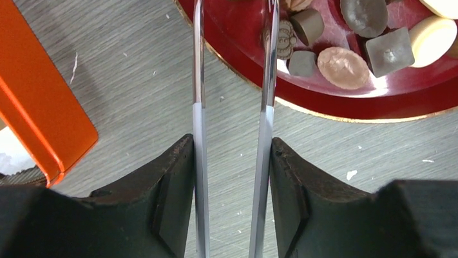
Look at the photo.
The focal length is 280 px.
In the left-right direction, the chocolate at (363,8) is displaced from the claw by 8.2 centimeters right.
The gap from the gripper tips to the orange box at (9,66) is around 14.6 centimeters.
The side-to-side move that centers the gripper on the plate at (415,93) is 13.6 centimeters right.
Looking down the gripper's axis, the fingertips are behind the chocolate at (363,8) by 7.5 centimeters.
